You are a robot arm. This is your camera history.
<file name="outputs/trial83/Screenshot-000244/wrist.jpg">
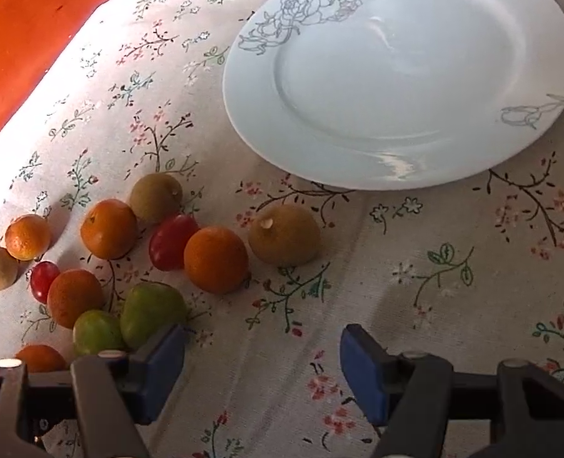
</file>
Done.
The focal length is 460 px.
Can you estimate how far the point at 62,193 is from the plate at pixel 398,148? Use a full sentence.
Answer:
Going straight from the plate at pixel 398,148 to the point at 62,193 covers 221 mm.
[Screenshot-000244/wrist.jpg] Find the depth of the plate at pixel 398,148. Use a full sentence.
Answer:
Looking through the camera, the plate at pixel 398,148 is about 213 mm away.
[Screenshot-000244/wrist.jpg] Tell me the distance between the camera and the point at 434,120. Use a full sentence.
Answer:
The distance from the camera to the point at 434,120 is 218 mm.
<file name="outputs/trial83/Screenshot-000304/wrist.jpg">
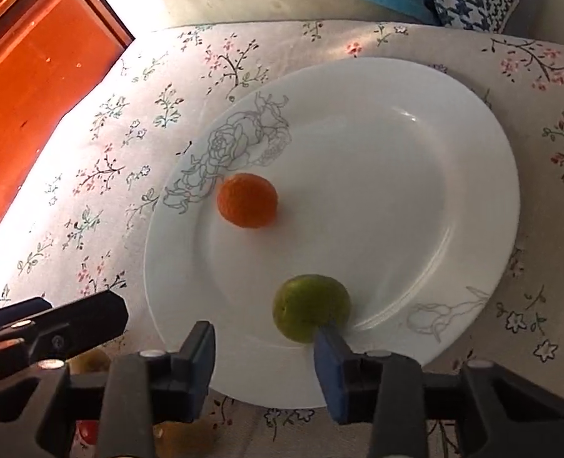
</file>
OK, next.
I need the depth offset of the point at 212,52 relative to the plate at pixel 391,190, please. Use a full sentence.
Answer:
The point at 212,52 sits deeper in the scene than the plate at pixel 391,190, by 142 mm.
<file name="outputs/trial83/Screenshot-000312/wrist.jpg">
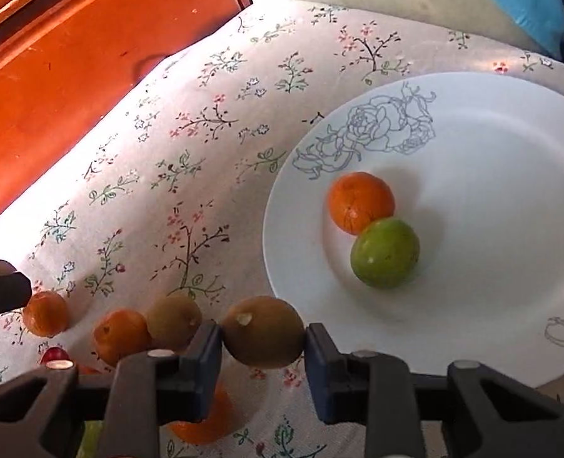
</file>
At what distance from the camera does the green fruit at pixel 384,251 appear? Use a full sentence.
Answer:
The green fruit at pixel 384,251 lies at roughly 203 mm from the camera.
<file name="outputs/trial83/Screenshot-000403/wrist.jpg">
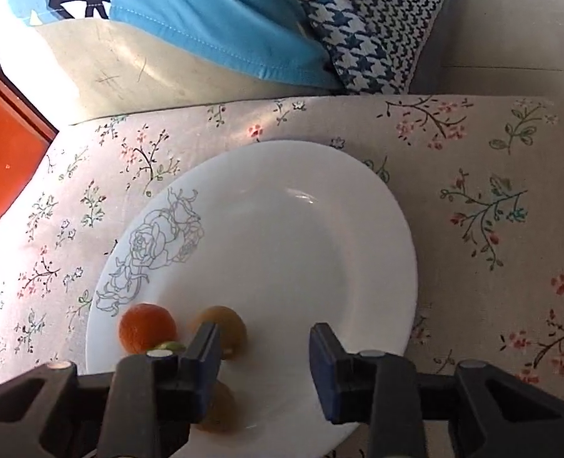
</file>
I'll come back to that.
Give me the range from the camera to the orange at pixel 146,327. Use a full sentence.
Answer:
The range from the camera to the orange at pixel 146,327 is 243 mm.
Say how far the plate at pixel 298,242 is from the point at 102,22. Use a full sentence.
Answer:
Measured point to point, the plate at pixel 298,242 and the point at 102,22 are 227 mm apart.
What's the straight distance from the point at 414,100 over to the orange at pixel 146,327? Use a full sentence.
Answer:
Taking depth into account, the point at 414,100 and the orange at pixel 146,327 are 207 mm apart.
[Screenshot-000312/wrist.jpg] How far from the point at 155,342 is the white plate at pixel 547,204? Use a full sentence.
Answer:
Measured in 3D, the distance from the white plate at pixel 547,204 to the point at 155,342 is 216 mm.
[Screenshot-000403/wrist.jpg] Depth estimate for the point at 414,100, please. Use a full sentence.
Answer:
The point at 414,100 lies at roughly 274 mm from the camera.
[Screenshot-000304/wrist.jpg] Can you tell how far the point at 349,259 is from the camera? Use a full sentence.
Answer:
Looking through the camera, the point at 349,259 is about 221 mm away.
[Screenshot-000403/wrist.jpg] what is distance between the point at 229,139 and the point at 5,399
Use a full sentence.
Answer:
Going straight from the point at 229,139 to the point at 5,399 covers 272 mm.
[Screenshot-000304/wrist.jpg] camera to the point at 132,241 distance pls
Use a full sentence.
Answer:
Measured from the camera, the point at 132,241 is 300 mm away.
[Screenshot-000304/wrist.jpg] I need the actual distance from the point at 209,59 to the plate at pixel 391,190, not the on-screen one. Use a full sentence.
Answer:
Going straight from the point at 209,59 to the plate at pixel 391,190 covers 220 mm.
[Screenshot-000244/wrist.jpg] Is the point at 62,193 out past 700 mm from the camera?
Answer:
No
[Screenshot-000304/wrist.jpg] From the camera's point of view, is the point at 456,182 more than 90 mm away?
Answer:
Yes
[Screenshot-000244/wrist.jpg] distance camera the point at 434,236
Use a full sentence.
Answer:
The image puts the point at 434,236 at a depth of 194 mm.
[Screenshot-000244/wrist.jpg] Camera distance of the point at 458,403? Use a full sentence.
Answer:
The z-distance from the camera to the point at 458,403 is 85 mm.
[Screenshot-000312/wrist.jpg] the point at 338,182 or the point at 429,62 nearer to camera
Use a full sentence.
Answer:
Checking the point at 338,182 against the point at 429,62, the one with less depth is the point at 338,182.
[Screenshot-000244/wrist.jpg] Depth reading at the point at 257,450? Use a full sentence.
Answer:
From where the picture was taken, the point at 257,450 is about 169 mm away.
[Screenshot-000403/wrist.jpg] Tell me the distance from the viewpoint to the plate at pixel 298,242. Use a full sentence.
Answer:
The plate at pixel 298,242 is at a depth of 257 mm.
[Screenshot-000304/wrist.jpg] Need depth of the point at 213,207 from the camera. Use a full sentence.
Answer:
The z-distance from the camera to the point at 213,207 is 276 mm.
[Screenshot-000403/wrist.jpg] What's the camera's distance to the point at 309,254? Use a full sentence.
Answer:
The point at 309,254 appears at a camera distance of 249 mm.
